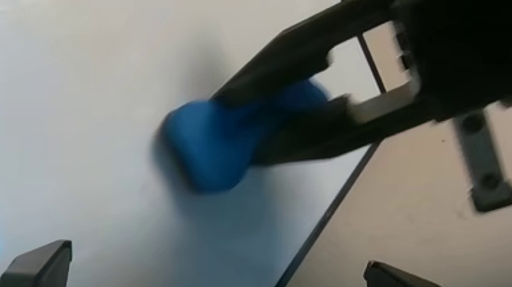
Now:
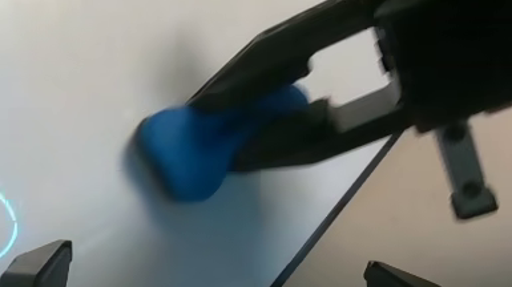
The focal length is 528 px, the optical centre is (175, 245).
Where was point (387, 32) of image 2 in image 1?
[405, 24]
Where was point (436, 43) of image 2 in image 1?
[454, 37]
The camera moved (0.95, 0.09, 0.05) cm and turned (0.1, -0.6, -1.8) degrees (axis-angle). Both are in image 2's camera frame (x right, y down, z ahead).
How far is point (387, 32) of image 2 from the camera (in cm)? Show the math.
In image 1: (405, 24)
Lens distortion: small
Corrected for the turn = (405, 24) rotated by (-0.1, 0.6, 1.8) degrees = (418, 31)
Shift in x = 418 - 387 = 31 px
Pixels from centre = 418 - 175 = 243 px
Depth = (focal length × move right - pixels from centre × move ahead) / shift = (528 × 0.95 - 243 × 0.05) / 31 = (501.6 - 12.15) / 31 = 489.45 / 31 = 15.8 cm
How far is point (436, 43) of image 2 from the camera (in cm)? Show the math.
In image 1: (454, 37)
Lens distortion: small
Corrected for the turn = (454, 37) rotated by (-0.1, 0.6, 1.8) degrees = (467, 46)
Shift in x = 467 - 436 = 31 px
Pixels from centre = 467 - 175 = 292 px
Depth = (focal length × move right - pixels from centre × move ahead) / shift = (528 × 0.95 - 292 × 0.05) / 31 = (501.6 - 14.6) / 31 = 487 / 31 = 15.7 cm
